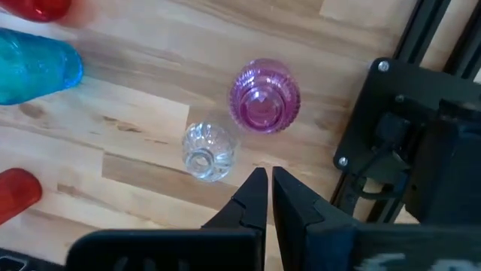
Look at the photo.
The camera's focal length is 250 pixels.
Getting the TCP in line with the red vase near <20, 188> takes 31.4 cm left and 12.4 cm down.
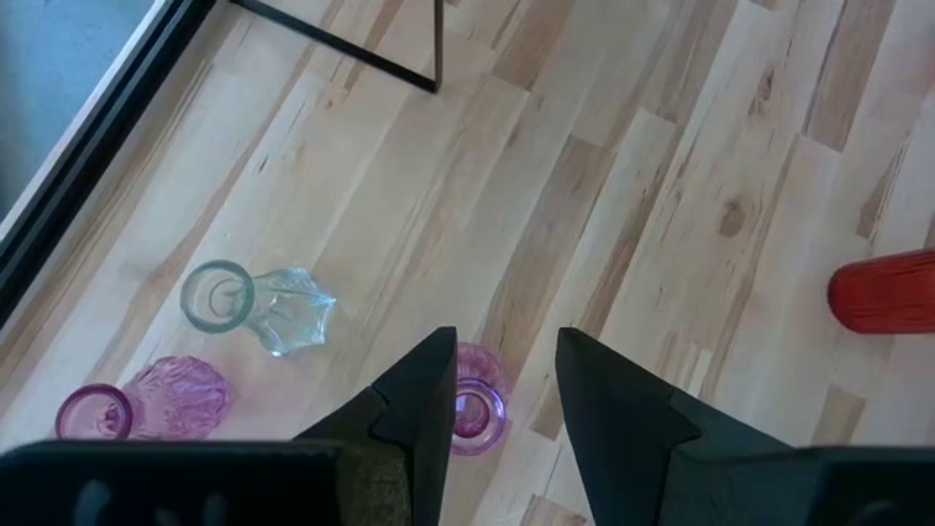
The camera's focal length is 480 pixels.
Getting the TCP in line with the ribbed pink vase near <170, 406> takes 19.2 cm left and 12.1 cm down.
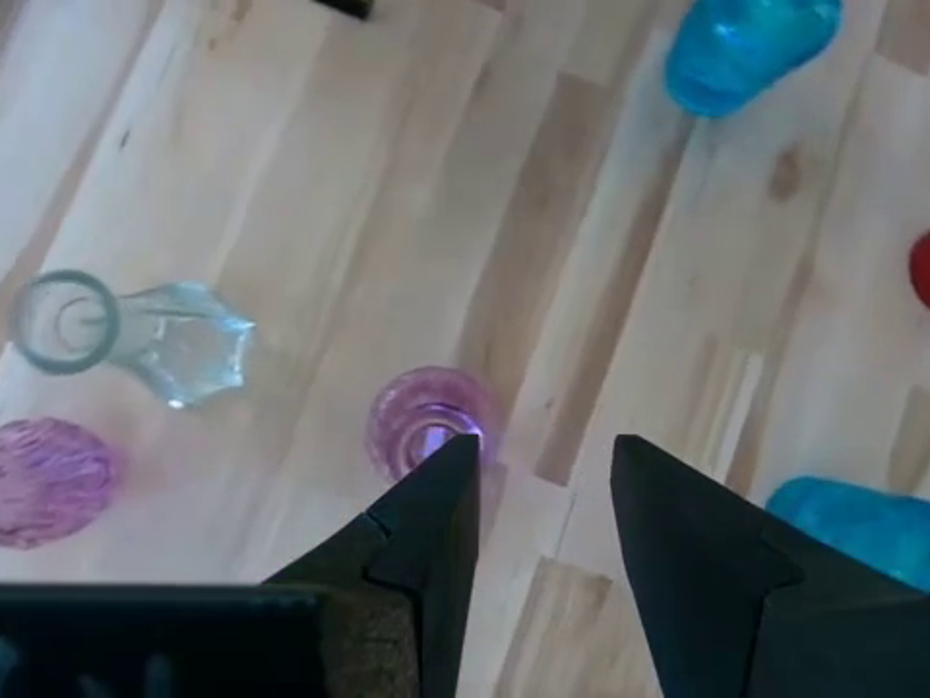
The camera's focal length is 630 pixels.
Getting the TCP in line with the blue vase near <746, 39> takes 11.0 cm right and 9.6 cm up.
